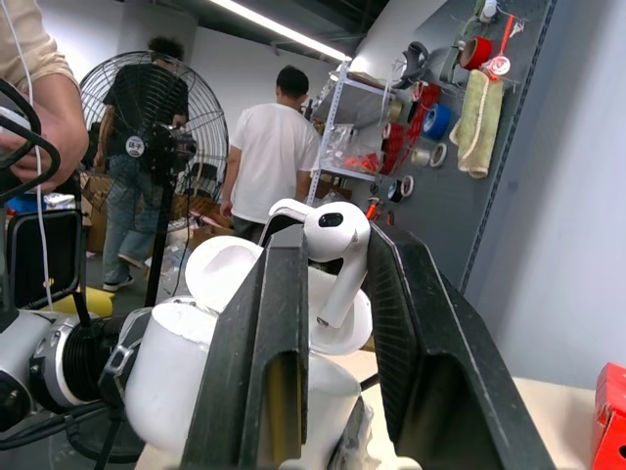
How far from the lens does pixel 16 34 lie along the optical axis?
60.4cm

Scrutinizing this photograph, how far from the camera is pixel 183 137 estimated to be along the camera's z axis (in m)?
1.139

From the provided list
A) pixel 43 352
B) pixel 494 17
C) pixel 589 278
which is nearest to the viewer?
pixel 43 352

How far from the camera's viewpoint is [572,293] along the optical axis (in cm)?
88.2

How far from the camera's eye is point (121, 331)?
0.899ft

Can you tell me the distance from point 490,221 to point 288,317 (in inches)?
42.02

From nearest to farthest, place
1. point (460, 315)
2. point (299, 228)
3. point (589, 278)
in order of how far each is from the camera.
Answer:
1. point (460, 315)
2. point (299, 228)
3. point (589, 278)

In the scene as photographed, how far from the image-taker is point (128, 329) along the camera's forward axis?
271mm

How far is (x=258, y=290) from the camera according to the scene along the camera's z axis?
70 mm

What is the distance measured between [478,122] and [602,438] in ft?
2.487

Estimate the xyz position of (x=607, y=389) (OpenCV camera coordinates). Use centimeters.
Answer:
(38.6, 20.2, 49.0)

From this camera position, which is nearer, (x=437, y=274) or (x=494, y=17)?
(x=437, y=274)

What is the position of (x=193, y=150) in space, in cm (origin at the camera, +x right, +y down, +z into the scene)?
(-35.6, -25.6, 118.9)

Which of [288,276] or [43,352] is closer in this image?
[288,276]

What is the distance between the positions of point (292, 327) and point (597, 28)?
1.199m

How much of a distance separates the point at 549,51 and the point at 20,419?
120.3 centimetres

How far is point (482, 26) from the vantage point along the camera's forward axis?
120.3 cm

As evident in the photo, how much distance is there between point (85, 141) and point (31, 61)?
14.5cm

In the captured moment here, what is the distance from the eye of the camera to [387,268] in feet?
0.250

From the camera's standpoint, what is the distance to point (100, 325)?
28.7 cm

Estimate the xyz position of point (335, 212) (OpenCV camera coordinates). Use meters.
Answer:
(0.007, -0.005, 0.099)

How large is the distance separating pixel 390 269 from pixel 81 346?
27.9 centimetres

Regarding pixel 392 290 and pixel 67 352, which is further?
pixel 67 352
